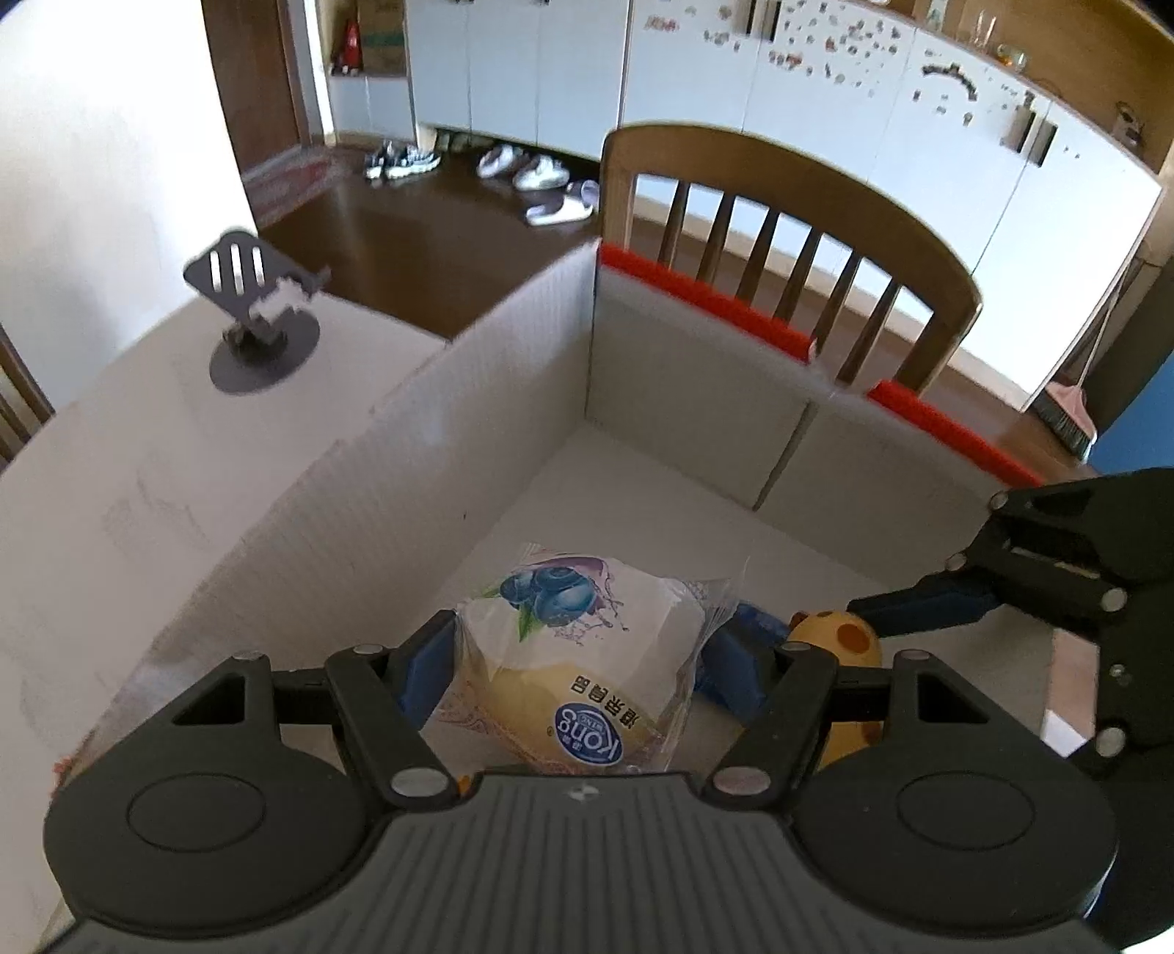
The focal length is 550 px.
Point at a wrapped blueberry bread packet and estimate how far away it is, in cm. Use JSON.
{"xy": [579, 660], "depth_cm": 11.7}
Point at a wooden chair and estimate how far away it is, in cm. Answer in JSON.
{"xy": [801, 194], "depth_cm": 49.7}
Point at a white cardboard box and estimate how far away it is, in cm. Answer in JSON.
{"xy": [412, 470], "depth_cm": 17.5}
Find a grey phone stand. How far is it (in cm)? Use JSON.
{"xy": [256, 323], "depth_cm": 26.0}
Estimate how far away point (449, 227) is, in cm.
176.5
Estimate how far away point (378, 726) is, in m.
0.071
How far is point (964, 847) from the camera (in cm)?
3.9
